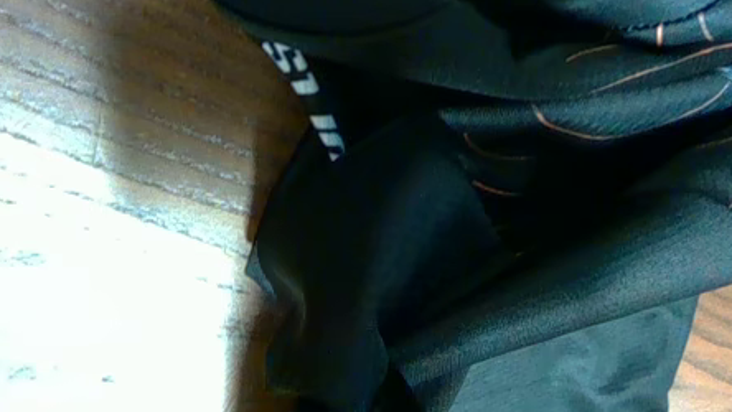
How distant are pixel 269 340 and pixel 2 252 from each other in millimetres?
68

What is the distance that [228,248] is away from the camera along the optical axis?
13.5cm

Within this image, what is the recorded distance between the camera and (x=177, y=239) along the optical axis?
0.130 m

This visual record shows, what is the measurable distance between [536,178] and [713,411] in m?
0.155

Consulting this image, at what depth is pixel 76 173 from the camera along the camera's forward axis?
0.118 metres

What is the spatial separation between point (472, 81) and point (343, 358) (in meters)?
0.074

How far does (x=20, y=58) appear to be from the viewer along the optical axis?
10.7 cm

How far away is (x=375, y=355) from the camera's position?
0.091m

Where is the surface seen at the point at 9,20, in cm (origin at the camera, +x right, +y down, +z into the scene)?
(-7.2, -3.7, 10.5)

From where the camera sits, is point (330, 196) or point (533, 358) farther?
point (533, 358)

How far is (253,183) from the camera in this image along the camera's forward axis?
13.2 cm

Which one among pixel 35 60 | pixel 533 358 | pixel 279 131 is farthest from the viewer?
pixel 533 358

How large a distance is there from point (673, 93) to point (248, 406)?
0.146 m

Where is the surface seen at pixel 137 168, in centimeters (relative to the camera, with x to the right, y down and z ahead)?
(-5.3, -0.9, 12.2)

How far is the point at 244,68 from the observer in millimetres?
123

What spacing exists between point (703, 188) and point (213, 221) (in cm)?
13.4

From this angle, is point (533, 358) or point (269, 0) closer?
point (269, 0)

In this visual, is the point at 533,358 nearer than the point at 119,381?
No

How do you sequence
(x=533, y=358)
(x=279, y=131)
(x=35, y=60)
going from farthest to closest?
(x=533, y=358), (x=279, y=131), (x=35, y=60)

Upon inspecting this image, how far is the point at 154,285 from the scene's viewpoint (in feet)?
0.432

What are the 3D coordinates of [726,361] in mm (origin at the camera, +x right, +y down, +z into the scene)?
(145, 63, 217)

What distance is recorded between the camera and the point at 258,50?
122mm

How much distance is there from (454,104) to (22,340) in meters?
0.119
